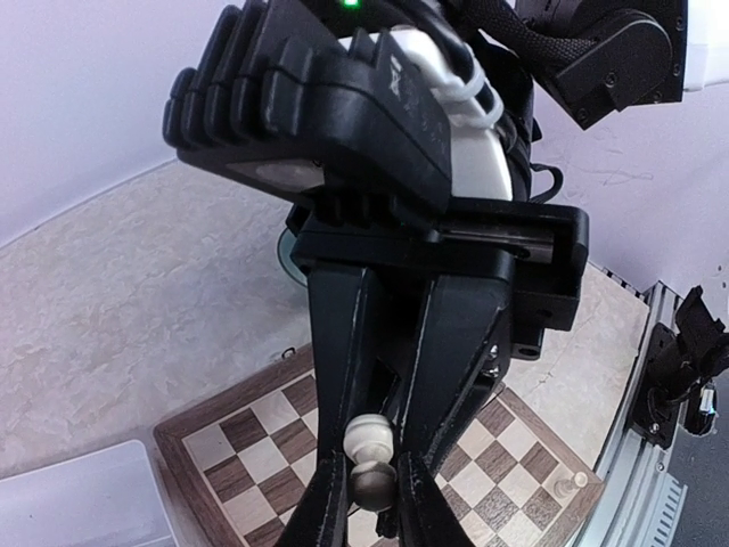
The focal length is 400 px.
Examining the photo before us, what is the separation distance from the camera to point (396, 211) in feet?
0.261

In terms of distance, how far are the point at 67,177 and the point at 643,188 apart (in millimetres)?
878

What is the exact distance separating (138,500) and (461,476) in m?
0.266

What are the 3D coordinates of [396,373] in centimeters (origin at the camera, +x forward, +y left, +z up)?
(12.0, -1.0, -3.0)

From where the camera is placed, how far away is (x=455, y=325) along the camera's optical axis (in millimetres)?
100

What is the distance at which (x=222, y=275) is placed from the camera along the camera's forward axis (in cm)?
43.9

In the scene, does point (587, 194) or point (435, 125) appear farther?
point (587, 194)

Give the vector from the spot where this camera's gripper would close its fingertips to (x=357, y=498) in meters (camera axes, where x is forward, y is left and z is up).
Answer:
(-0.007, 0.003, -0.003)

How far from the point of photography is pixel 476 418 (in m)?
0.331

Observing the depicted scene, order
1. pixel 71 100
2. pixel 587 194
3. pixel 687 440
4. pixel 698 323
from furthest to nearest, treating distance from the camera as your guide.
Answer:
1. pixel 587 194
2. pixel 71 100
3. pixel 687 440
4. pixel 698 323

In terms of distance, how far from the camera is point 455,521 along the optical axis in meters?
0.064

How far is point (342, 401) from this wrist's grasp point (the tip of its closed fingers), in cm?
2.1

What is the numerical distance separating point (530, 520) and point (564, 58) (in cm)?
32.4

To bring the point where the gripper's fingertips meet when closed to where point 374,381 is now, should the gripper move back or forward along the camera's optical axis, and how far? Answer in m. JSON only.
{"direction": "forward", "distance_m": 0.023}

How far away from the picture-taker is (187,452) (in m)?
0.274

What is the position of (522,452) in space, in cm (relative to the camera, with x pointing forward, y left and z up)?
(31.2, -13.7, -15.7)

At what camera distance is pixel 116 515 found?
0.790 feet

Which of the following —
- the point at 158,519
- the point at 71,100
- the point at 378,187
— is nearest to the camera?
the point at 378,187

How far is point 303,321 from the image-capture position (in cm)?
41.2

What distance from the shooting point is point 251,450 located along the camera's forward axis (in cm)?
28.6

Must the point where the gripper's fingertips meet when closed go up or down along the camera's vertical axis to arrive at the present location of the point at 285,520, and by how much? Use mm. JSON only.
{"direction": "down", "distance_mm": 129}

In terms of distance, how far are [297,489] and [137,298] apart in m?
0.274

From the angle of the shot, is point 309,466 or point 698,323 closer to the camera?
point 309,466

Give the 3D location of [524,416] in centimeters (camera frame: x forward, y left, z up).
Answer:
(33.7, -14.7, -13.2)

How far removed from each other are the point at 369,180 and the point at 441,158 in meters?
0.019

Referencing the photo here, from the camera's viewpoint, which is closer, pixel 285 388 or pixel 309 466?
pixel 309 466

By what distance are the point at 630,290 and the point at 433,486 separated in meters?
0.663
